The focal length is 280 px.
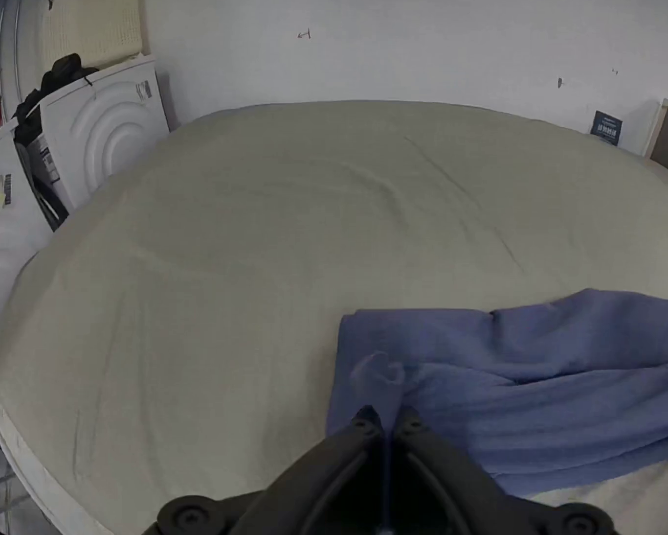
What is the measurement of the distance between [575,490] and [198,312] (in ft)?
1.026

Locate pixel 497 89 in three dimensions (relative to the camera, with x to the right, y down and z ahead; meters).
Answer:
(0.574, -0.703, 0.790)

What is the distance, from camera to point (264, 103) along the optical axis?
100.5 cm

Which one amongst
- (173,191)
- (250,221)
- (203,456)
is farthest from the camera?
(173,191)

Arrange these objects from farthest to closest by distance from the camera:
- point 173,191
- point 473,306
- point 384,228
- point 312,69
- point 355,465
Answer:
1. point 312,69
2. point 173,191
3. point 384,228
4. point 473,306
5. point 355,465

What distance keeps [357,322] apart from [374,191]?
7.69 inches

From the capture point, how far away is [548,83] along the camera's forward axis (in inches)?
27.60

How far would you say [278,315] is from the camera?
209 mm

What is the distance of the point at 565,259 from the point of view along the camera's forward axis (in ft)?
0.703

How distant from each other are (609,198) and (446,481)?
55.0 cm

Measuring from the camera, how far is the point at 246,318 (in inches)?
8.34

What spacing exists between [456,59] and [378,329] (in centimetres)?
106.4

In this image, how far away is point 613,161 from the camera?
0.481m

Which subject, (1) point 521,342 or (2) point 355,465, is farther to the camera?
(1) point 521,342

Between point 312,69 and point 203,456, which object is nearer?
point 203,456

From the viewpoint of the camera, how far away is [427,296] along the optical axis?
20.5 cm

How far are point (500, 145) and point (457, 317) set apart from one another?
18.75 inches

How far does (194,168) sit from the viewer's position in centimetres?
48.2

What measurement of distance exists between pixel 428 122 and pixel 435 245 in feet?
1.611

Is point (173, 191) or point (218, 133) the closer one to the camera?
point (173, 191)

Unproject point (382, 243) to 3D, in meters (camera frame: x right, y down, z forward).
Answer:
(0.044, -0.023, 0.255)

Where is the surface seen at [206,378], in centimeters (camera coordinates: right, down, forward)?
(-9.5, 7.6, 17.9)

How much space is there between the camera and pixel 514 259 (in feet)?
0.727
